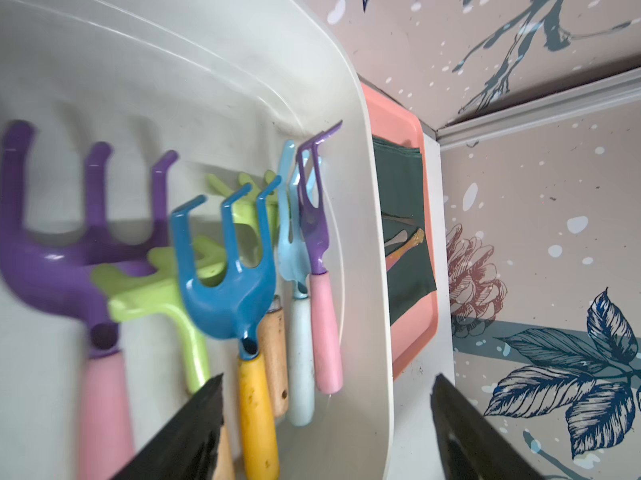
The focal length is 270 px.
**Question:** What distance is the storage box located at (239, 61) from the camera at?
[1] 4.6 inches [2] 14.4 inches [3] 8.1 inches [4] 2.6 inches
**Answer:** 3

**Question:** Give the depth of point (146, 438) relative to the camera.
[1] 6.6 inches [2] 1.4 inches [3] 3.0 inches [4] 14.3 inches
**Answer:** 1

**Question:** Guess how far point (628, 257) is from the lens.
[1] 44.2 inches [2] 28.9 inches [3] 18.9 inches [4] 67.6 inches
**Answer:** 3

**Question:** Next: point (492, 103) or point (31, 440), which is closer to the camera?
[1] point (492, 103) [2] point (31, 440)
**Answer:** 2

